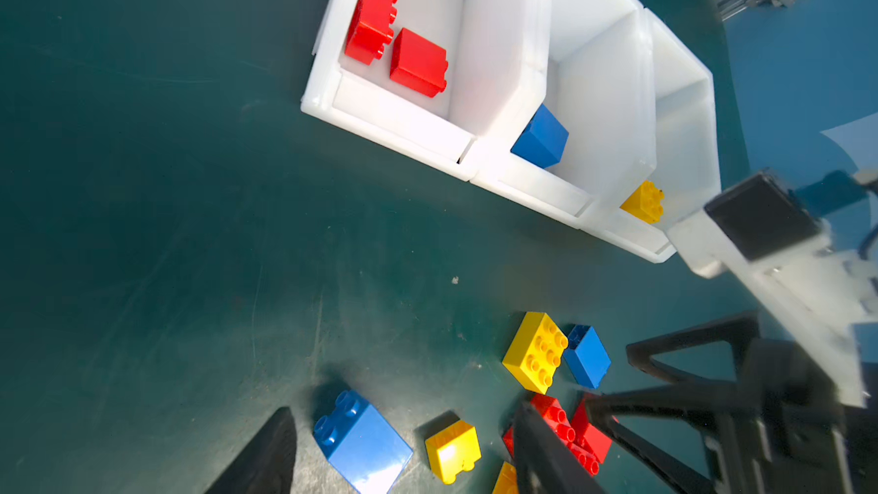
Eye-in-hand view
If the arm jogs its gripper a bit to the left in the camera image, does that move it away from or toward the small yellow brick at x=642, y=204? -> away from
To make 'the blue brick at x=365, y=449 is ___ the camera than the small yellow brick at x=642, y=204' false, which would you put in the blank, farther from or closer to? -> farther from
Suppose a toy car drives from the small yellow brick at x=642, y=204 straight to the photo's left side. Does it have to cross the middle of the photo? -> yes
Suppose the image is rotated 180 degrees. Which of the small yellow brick at x=642, y=204 or the blue brick at x=365, y=449 would end up nearer the top edge? -> the blue brick
